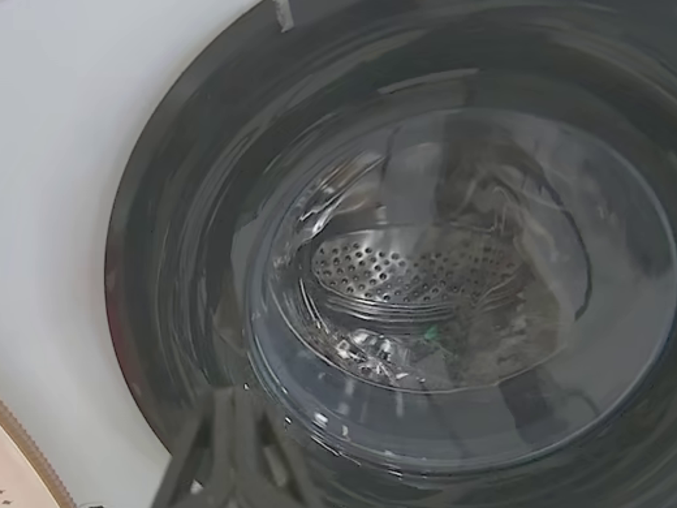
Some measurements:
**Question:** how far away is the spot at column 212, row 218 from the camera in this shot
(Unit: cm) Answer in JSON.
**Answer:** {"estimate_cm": 43.1}

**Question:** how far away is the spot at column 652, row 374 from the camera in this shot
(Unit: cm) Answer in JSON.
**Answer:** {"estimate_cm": 48.2}

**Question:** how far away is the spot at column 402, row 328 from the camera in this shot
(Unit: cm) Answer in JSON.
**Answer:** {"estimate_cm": 51.8}

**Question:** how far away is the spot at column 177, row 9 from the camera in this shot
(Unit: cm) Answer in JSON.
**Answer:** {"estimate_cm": 38.7}

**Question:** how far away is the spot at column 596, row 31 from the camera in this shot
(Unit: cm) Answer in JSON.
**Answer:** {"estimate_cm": 38.1}

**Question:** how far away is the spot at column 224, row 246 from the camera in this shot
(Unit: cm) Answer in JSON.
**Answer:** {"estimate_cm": 44.7}

